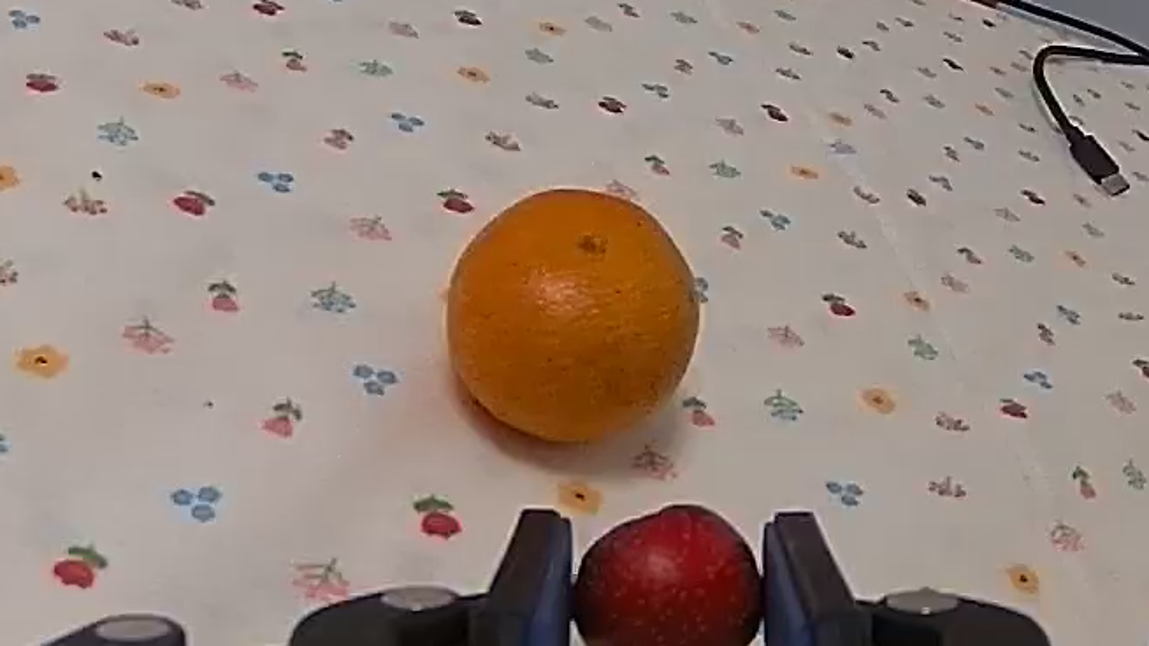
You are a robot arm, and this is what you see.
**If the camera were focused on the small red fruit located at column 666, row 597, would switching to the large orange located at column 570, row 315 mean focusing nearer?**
No

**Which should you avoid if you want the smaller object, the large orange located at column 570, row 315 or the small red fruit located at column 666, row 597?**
The large orange

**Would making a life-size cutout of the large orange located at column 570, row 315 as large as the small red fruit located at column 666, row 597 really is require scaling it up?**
No

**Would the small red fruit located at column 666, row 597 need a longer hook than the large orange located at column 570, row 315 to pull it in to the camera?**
No

